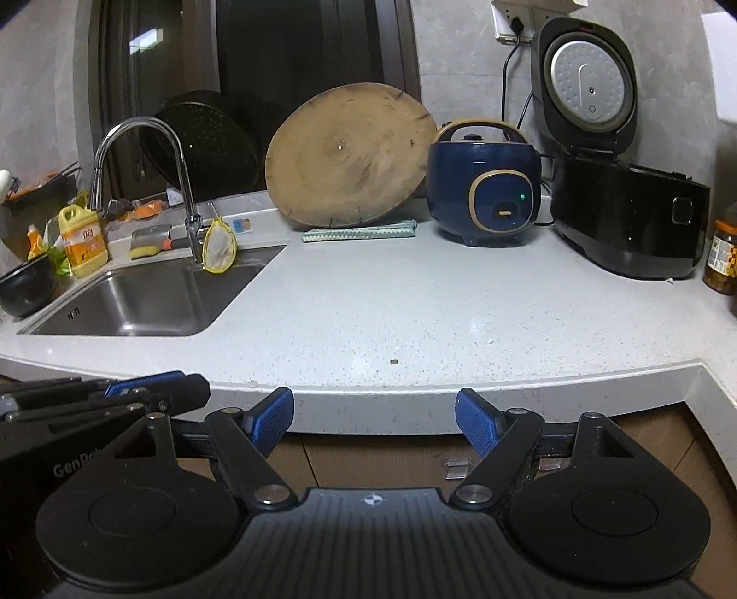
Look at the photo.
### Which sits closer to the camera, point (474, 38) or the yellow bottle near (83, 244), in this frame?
point (474, 38)

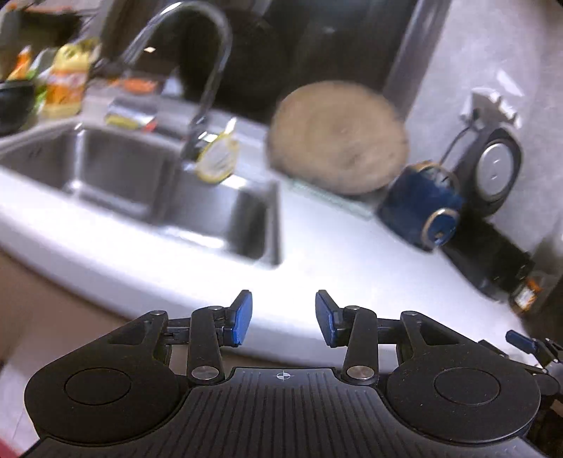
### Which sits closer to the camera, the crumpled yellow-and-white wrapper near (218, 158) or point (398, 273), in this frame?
point (398, 273)

